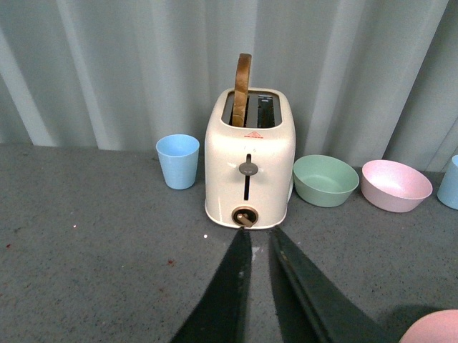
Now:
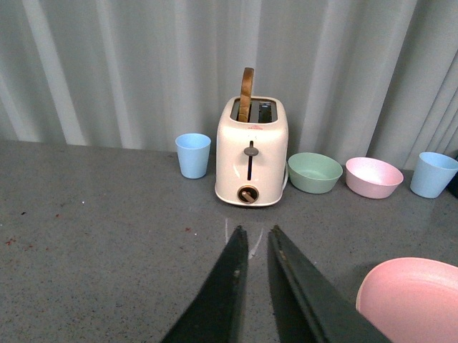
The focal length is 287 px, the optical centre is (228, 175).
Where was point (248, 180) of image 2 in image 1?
[245, 200]
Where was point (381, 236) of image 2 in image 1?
[409, 265]
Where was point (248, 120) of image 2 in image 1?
[245, 121]
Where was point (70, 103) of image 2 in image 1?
[29, 97]
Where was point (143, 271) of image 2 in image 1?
[111, 328]
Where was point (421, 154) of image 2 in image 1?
[453, 158]
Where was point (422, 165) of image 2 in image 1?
[455, 171]
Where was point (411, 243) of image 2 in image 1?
[446, 275]
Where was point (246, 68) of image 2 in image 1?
[241, 55]
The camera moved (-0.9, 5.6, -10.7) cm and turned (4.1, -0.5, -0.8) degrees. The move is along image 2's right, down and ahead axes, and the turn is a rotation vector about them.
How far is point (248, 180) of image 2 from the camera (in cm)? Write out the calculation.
Match in image 1: (245, 200)
Lens distortion: small
Without the rotation = (245, 200) rotated by (-4.1, 0.5, 0.8) degrees = (247, 221)
Parallax in y = 221 − 180 = 41 px
Pixels from centre = 221 − 175 = 46 px
Depth = (focal length × move down − pixels from centre × move ahead) ÷ parallax = (287 × 5.6 − 46 × (-10.7)) ÷ 41 = (1607.2 − (-492.2)) ÷ 41 = 2099.4 ÷ 41 = 51.2 cm
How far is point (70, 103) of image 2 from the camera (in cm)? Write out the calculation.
Match in image 1: (29, 97)
Lens distortion: small
Without the rotation = (29, 97) rotated by (-4.1, 0.5, 0.8) degrees = (37, 116)
Parallax in x = 37 − 70 = -33 px
Pixels from centre = 37 − 228 = -191 px
Depth = (focal length × move right − pixels from centre × move ahead) ÷ parallax = (287 × (-0.9) − (-191) × (-10.7)) ÷ (-33) = (-258.3 − 2043.7) ÷ (-33) = -2302 ÷ (-33) = 69.8 cm
